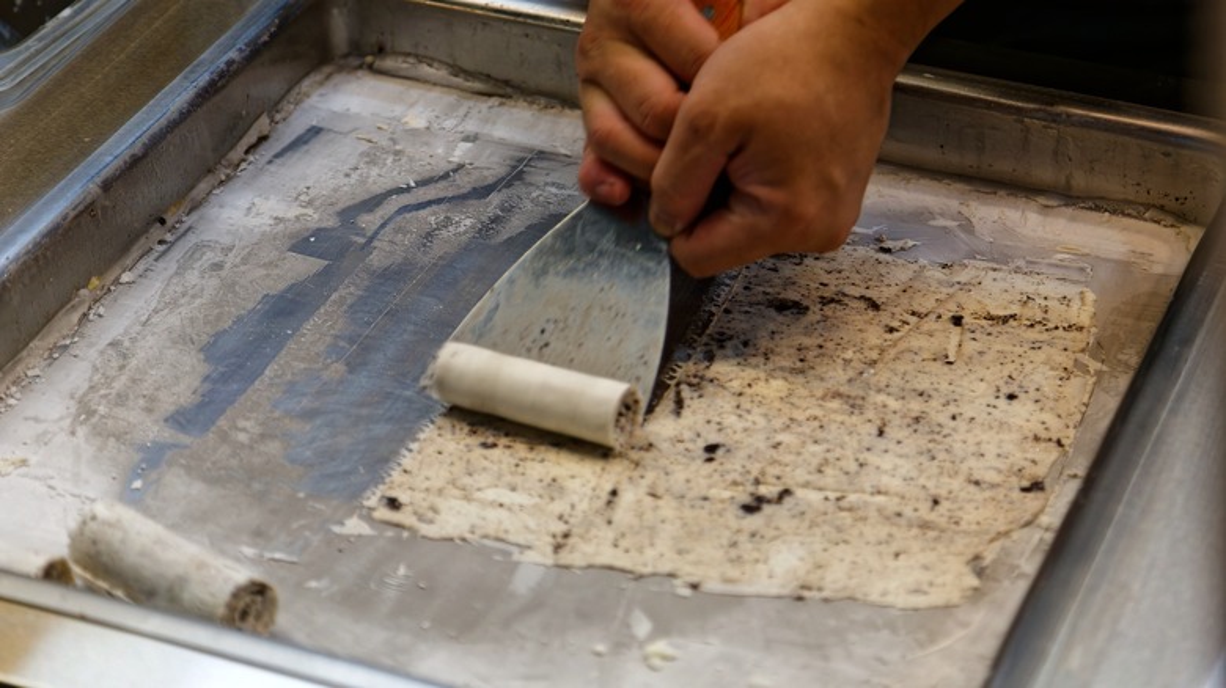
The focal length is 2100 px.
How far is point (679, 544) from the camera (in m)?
0.807
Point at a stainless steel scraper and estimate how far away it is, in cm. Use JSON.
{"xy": [583, 299], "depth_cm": 87.1}
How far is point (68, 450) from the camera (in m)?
0.857
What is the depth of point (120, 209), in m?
0.959
